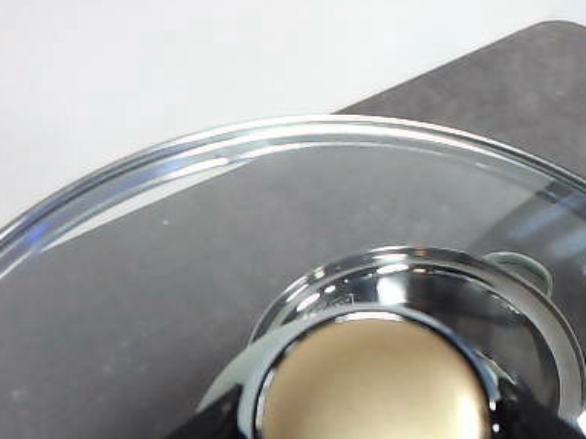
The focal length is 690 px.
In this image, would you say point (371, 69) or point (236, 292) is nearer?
point (236, 292)

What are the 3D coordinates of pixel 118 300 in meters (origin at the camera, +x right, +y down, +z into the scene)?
(-0.146, 0.069, 0.604)

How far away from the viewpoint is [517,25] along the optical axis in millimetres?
1140

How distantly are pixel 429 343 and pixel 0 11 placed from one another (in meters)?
0.670

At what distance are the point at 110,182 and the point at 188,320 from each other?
16.26 inches

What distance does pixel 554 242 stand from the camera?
0.228m

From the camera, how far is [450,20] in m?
1.040

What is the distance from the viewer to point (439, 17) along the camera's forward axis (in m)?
1.023

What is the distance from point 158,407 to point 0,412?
13.4 centimetres

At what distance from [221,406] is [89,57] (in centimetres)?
69.3

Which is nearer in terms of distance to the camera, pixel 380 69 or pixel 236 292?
pixel 236 292

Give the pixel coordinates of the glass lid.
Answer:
(253, 202)

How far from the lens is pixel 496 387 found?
11.3cm

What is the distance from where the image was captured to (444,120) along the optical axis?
0.961 metres

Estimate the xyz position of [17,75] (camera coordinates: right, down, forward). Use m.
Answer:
(-0.264, -0.138, 0.721)

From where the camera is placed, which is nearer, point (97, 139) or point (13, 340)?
point (13, 340)

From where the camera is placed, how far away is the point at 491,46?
1112 millimetres

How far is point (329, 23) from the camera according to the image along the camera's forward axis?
35.98 inches
